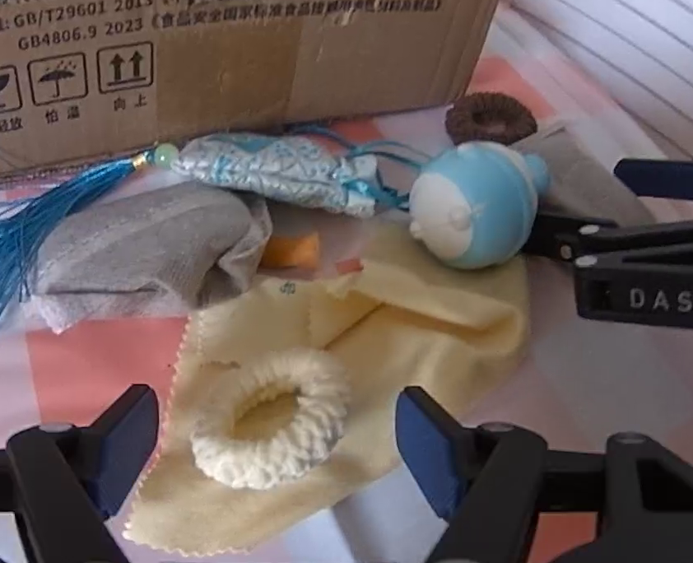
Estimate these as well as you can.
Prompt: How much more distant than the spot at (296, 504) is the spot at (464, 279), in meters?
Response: 0.058 meters.

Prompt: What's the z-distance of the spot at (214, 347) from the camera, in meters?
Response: 0.187 meters from the camera.

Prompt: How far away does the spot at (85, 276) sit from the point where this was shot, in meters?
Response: 0.173 meters from the camera.

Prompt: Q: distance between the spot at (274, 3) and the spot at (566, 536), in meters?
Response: 0.204 meters

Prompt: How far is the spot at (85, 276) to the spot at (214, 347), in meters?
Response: Looks like 0.046 meters.

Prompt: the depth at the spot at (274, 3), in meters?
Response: Estimated at 0.202 meters.

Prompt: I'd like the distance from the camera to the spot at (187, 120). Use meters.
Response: That's 0.228 meters.

